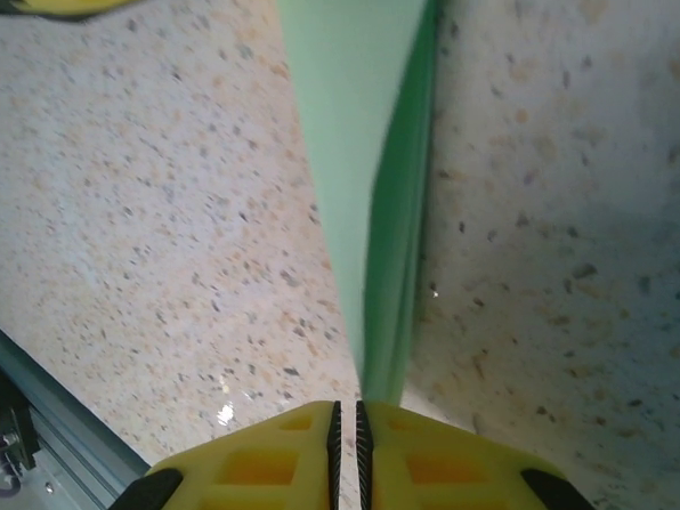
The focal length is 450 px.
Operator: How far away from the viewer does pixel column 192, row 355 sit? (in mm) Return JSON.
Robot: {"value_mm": 160}
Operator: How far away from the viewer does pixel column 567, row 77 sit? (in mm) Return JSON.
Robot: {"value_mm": 66}
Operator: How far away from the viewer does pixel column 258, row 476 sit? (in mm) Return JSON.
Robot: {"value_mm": 70}
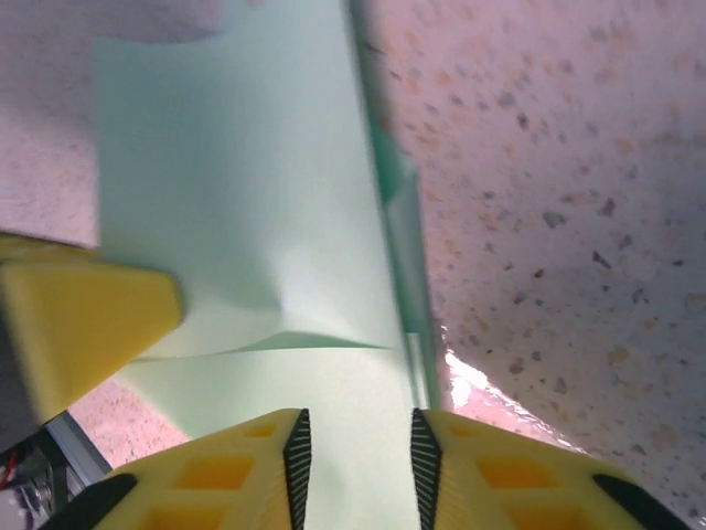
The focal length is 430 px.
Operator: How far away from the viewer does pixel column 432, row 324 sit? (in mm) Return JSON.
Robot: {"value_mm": 110}
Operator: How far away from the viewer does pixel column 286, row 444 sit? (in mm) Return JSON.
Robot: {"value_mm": 71}
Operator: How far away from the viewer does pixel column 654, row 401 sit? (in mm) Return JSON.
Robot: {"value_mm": 83}
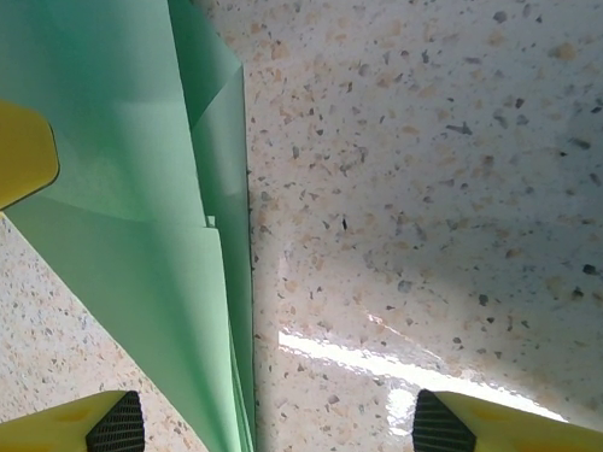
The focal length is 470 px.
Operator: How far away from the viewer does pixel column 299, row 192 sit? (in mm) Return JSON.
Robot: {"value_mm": 128}
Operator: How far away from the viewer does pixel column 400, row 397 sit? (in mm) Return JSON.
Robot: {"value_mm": 121}
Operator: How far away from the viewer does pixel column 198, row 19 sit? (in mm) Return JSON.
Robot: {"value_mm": 137}
